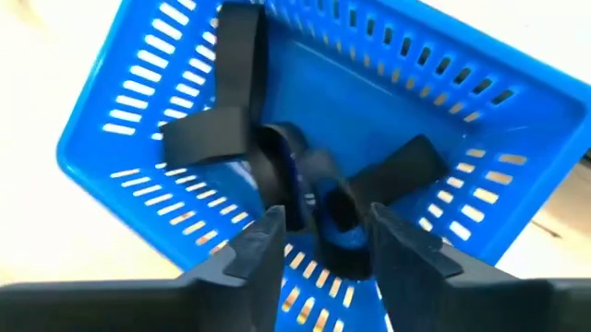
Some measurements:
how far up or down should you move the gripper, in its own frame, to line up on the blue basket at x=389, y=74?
4.8 centimeters up
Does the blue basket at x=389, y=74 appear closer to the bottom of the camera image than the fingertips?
no
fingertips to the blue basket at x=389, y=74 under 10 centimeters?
yes
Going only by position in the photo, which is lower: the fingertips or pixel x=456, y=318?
pixel x=456, y=318
